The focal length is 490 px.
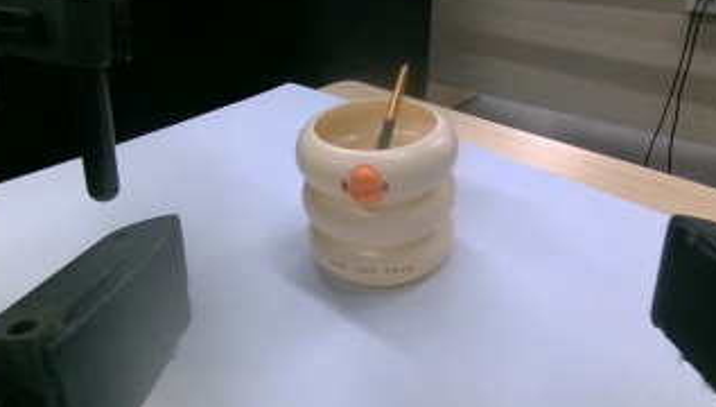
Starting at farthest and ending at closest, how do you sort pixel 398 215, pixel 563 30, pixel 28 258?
1. pixel 563 30
2. pixel 28 258
3. pixel 398 215

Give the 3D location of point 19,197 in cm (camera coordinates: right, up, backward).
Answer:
(-31.1, 0.5, -46.1)

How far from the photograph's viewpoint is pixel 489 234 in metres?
0.360

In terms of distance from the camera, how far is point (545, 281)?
313 millimetres

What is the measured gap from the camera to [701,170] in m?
1.399

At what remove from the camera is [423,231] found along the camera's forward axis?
300 mm

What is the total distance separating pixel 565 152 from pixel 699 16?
987 mm

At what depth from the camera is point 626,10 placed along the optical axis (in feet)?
4.143

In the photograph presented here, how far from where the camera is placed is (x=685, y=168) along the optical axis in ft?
4.632

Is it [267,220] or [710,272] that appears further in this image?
[267,220]

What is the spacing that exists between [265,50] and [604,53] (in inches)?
36.86

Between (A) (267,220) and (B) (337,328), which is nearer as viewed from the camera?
(B) (337,328)

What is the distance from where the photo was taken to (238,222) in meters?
0.400

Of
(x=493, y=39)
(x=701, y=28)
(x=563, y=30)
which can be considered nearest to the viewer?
(x=701, y=28)

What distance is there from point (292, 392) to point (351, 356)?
3.8cm

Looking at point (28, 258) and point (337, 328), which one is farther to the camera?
point (28, 258)

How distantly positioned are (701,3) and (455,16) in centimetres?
71.6

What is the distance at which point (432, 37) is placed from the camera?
1.722 meters

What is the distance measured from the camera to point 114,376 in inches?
2.71

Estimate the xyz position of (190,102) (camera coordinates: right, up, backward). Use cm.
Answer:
(-34.4, 20.8, -102.4)

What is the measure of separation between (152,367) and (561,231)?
33.1cm

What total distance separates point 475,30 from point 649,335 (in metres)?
1.493

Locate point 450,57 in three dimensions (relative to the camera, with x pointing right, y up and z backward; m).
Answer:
(0.327, 0.513, -1.713)
